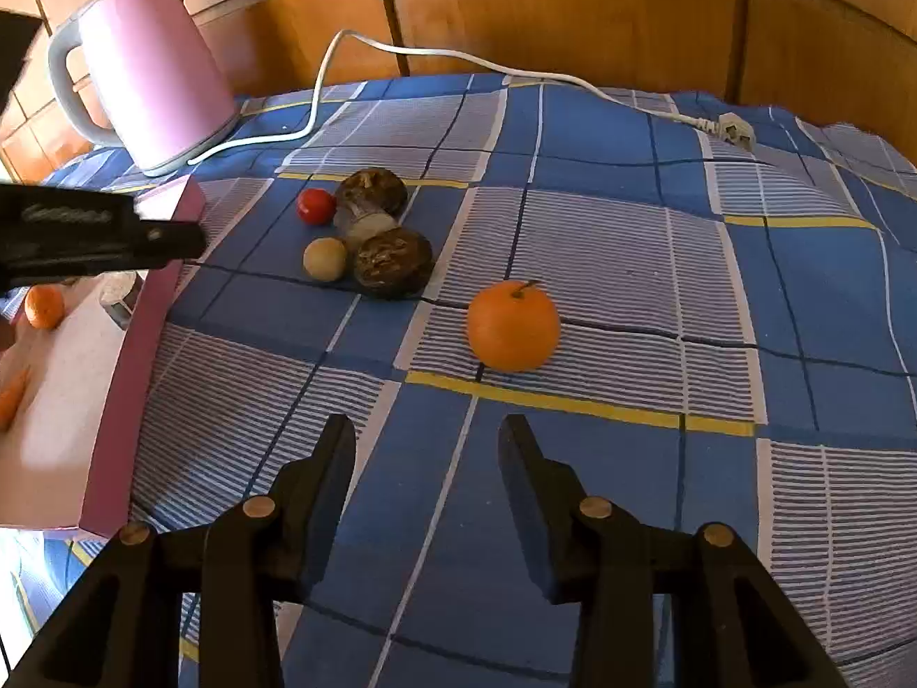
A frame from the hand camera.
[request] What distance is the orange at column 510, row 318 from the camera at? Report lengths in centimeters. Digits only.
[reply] 17.0
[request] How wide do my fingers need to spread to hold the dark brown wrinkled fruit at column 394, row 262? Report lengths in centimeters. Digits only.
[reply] 4.2
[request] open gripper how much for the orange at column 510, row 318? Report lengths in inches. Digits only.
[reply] 1.5
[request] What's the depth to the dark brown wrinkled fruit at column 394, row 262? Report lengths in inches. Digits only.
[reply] 8.6
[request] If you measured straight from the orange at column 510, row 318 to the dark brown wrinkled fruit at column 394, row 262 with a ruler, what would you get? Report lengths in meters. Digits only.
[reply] 0.075
